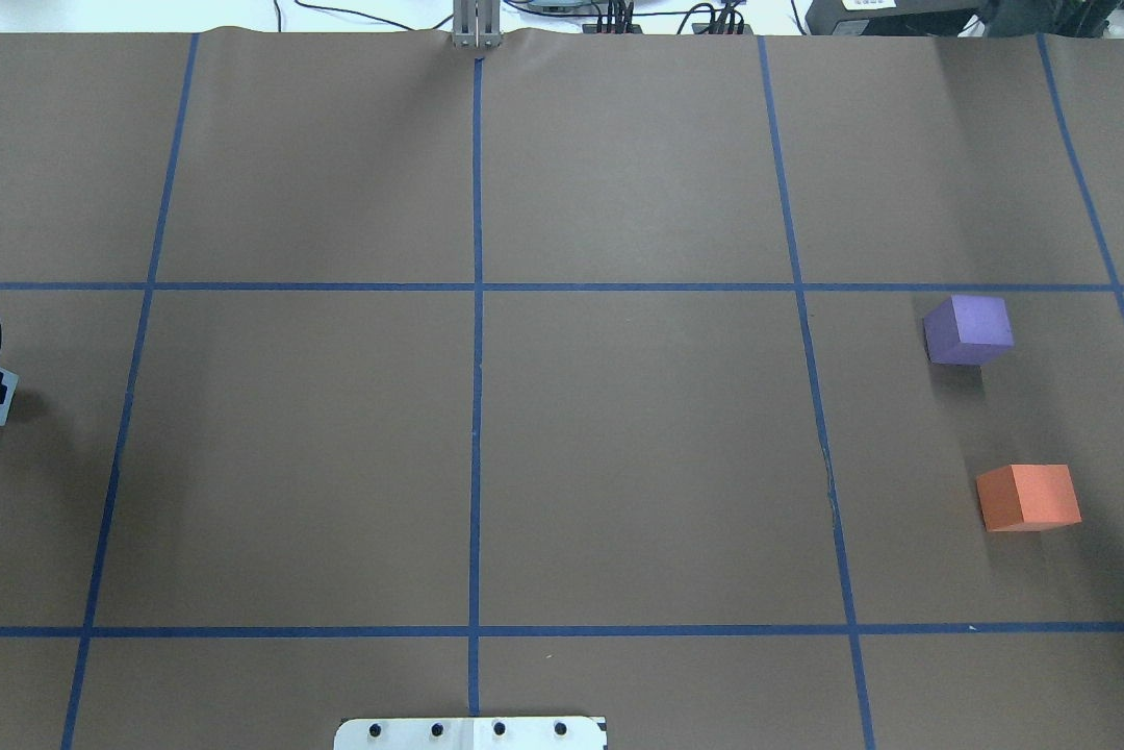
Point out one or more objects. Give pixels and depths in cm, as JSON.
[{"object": "orange foam block", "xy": [1014, 498], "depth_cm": 75.5}, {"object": "white metal base plate", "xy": [477, 733], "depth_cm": 71.0}, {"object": "black background equipment", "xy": [999, 19], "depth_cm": 114.3}, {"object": "purple foam block", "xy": [964, 329], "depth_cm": 82.2}]
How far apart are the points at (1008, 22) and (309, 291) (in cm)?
116.6
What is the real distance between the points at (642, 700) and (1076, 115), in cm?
99.9
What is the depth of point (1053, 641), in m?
0.766
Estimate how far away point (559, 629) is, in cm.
76.4
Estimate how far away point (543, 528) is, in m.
0.796
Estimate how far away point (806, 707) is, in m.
0.737
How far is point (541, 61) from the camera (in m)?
1.028
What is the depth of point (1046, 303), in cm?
90.2
